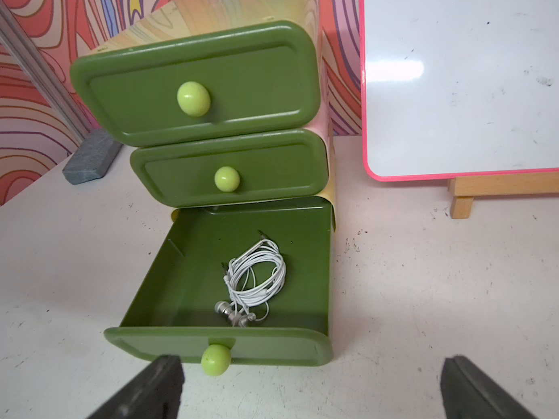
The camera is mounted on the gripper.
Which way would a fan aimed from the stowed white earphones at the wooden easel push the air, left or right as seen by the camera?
right
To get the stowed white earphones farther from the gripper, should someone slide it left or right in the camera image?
left
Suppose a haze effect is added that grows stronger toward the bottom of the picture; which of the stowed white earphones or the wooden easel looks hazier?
the stowed white earphones
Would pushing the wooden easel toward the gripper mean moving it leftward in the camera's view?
yes
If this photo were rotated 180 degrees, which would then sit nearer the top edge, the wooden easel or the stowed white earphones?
the stowed white earphones
